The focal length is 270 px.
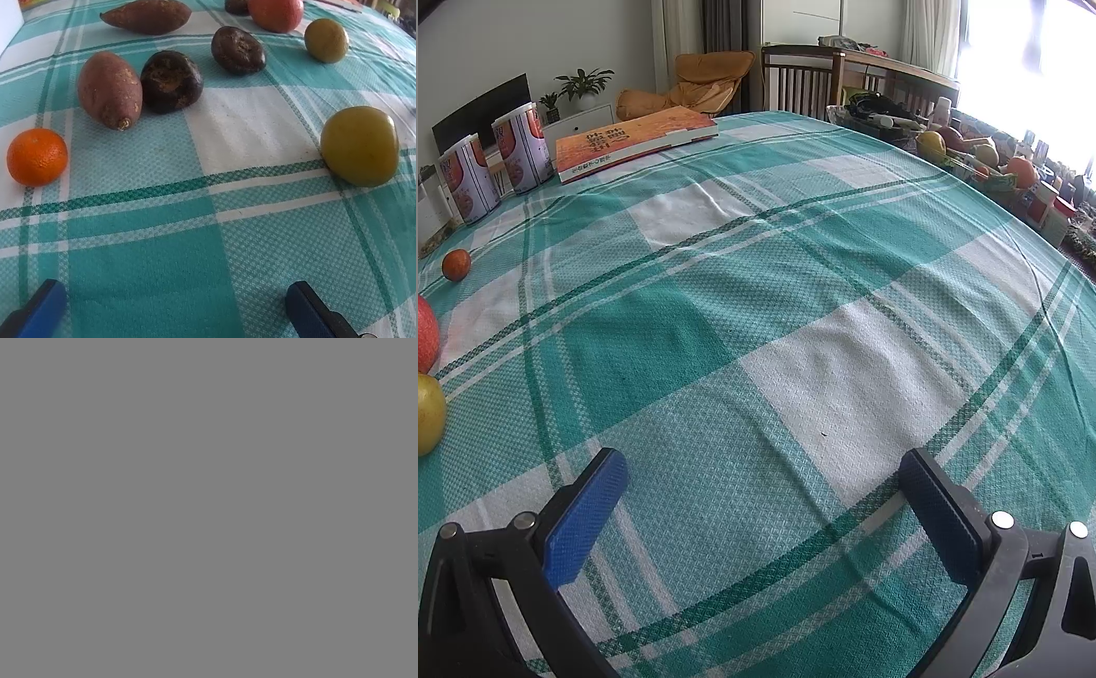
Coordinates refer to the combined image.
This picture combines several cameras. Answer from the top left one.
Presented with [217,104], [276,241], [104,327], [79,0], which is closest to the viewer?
[104,327]

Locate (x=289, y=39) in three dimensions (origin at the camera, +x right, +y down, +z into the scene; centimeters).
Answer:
(9.7, -15.1, 27.1)

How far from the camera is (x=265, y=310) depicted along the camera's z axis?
0.102 metres

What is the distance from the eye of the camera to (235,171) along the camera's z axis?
0.476 ft

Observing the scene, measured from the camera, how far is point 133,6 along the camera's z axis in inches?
8.73

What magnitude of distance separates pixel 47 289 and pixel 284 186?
0.416 ft

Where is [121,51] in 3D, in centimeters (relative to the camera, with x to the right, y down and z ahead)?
(-7.6, -11.0, 22.0)

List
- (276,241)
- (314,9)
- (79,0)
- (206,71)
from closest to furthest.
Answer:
(276,241), (206,71), (79,0), (314,9)

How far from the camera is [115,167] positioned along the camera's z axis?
5.54 inches

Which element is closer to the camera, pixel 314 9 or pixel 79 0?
pixel 79 0

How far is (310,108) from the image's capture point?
0.626 feet

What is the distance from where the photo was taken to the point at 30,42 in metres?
0.241

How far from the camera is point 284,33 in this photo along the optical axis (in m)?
0.279

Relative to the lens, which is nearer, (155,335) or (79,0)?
(155,335)

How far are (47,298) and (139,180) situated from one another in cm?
7.6

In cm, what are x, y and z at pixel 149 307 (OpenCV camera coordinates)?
(-2.3, 5.8, 9.8)

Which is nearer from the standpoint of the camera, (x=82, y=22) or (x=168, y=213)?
(x=168, y=213)

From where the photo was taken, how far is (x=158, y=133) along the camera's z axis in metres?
0.158

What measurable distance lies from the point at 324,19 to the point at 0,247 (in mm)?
326

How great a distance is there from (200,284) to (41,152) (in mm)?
101

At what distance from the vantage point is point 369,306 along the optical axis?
0.104 meters

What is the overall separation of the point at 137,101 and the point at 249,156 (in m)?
0.070

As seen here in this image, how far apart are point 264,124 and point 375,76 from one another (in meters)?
0.206
